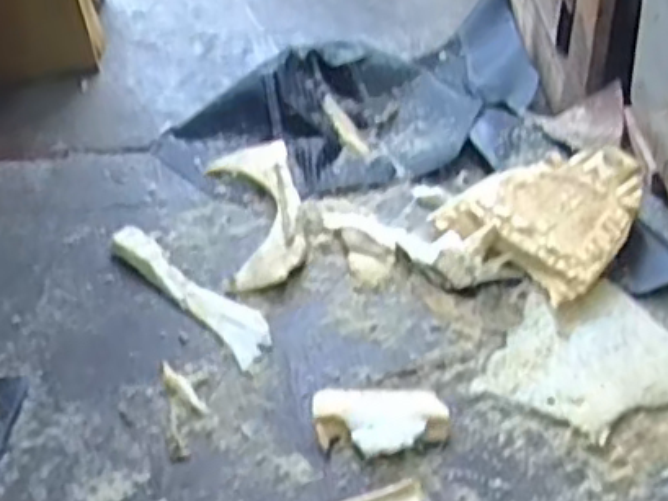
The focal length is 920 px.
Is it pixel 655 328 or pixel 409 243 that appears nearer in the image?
pixel 655 328

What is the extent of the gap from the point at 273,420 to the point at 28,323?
0.267m

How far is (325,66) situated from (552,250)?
0.403 meters

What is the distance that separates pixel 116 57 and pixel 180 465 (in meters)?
0.883

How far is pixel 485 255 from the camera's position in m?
0.895

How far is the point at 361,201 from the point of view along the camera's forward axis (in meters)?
1.001

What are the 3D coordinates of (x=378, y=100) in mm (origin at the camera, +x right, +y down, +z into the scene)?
(54, -178, 1104)

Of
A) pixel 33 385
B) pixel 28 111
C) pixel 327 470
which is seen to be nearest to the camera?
pixel 327 470

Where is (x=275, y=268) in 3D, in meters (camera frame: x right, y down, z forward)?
(-0.055, 0.018, 0.914)

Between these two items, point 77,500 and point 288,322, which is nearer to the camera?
point 77,500

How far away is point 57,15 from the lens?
139.5 cm

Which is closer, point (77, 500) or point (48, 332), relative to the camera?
point (77, 500)

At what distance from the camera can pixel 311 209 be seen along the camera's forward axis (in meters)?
0.982

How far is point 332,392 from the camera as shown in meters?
0.794

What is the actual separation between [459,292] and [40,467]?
396mm

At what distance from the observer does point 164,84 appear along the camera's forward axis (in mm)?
1444

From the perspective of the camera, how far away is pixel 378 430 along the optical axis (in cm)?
76.6

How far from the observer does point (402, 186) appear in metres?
1.014

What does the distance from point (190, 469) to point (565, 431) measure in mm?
317

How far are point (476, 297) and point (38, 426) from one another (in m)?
0.404

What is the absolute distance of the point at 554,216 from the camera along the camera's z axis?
2.951 feet

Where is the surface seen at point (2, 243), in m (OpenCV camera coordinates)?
(-0.331, -0.005, 0.997)

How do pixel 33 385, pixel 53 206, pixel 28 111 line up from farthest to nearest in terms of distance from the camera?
pixel 28 111
pixel 53 206
pixel 33 385
